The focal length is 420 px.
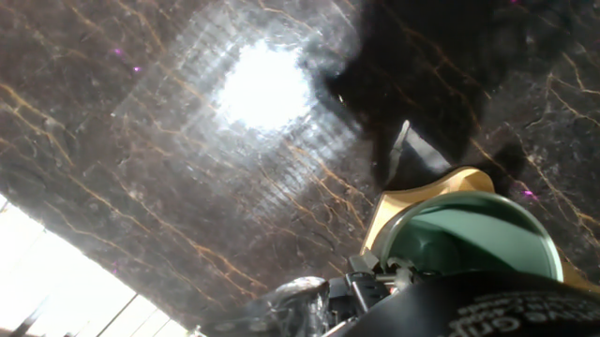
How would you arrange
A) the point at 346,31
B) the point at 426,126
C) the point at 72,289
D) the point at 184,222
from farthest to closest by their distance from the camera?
1. the point at 72,289
2. the point at 184,222
3. the point at 426,126
4. the point at 346,31

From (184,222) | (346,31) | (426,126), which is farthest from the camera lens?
(184,222)

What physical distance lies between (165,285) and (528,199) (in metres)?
0.386

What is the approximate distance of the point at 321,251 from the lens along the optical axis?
444 millimetres

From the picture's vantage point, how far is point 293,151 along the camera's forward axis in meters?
0.410

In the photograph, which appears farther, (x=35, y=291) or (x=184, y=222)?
(x=35, y=291)

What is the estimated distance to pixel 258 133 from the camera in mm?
404

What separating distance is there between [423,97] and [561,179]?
16.1 cm

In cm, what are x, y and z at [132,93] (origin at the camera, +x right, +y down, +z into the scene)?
(-16.0, -7.2, 39.4)

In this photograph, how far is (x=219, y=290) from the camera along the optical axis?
18.14 inches

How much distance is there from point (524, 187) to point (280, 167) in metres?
0.240

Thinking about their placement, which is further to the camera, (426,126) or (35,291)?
(35,291)

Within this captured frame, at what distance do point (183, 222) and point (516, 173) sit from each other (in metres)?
0.334

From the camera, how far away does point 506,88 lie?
0.388 metres

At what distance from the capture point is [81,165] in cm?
41.7

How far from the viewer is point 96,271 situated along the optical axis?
1.494ft

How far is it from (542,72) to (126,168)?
1.310 feet

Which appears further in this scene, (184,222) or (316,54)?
(184,222)

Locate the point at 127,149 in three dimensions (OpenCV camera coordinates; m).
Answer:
(-0.172, -0.021, 0.411)

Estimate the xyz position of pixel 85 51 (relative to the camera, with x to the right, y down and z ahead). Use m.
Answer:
(-0.198, -0.108, 0.382)

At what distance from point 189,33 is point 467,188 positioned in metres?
0.287

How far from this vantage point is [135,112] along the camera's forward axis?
0.400 meters

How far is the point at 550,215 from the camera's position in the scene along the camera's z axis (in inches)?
16.83
